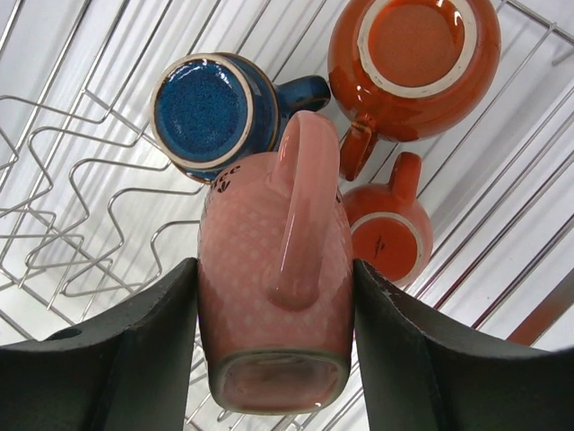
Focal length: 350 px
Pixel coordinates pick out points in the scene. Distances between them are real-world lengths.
Input: How far from the spot at pixel (317,127) is the spot at pixel (249,167)? Use a full sentence.
Output: From the spot at pixel (249,167) to the spot at pixel (317,127) it is 3.2 centimetres.
Input: Please give distance of the spot at pixel (46,126) from the spot at pixel (40,236). Use a full sentence.
Output: Measured point to point, the spot at pixel (46,126) and the spot at pixel (40,236) are 9.2 centimetres apart.
Input: am i right that the spot at pixel (216,65) is further from camera than the spot at pixel (117,190)
Output: No.
